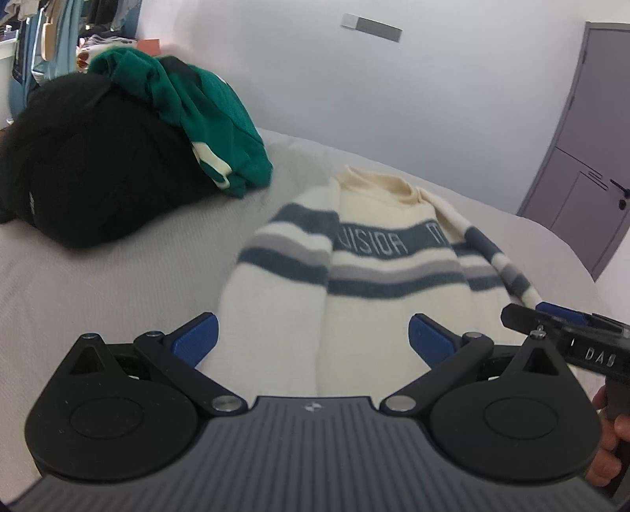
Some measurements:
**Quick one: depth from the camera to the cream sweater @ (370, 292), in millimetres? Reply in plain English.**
The cream sweater @ (370, 292) lies at roughly 404 mm from the camera.

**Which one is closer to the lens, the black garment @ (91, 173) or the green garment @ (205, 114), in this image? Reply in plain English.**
Comparing the black garment @ (91, 173) with the green garment @ (205, 114), the nearer to the camera is the black garment.

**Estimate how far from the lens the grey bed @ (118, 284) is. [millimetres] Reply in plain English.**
Seen from the camera, the grey bed @ (118, 284) lies at a depth of 298 mm.

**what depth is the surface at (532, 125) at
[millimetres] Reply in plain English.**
The picture puts the surface at (532, 125) at a depth of 1458 mm.

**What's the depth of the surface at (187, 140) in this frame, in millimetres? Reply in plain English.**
From the lens, the surface at (187, 140) is about 381 mm away.

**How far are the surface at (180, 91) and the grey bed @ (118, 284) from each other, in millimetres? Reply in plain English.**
The grey bed @ (118, 284) lies at a distance from the surface at (180, 91) of about 275 mm.

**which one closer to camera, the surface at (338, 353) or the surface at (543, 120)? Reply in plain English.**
Between the surface at (338, 353) and the surface at (543, 120), the one that comes first in depth is the surface at (338, 353).

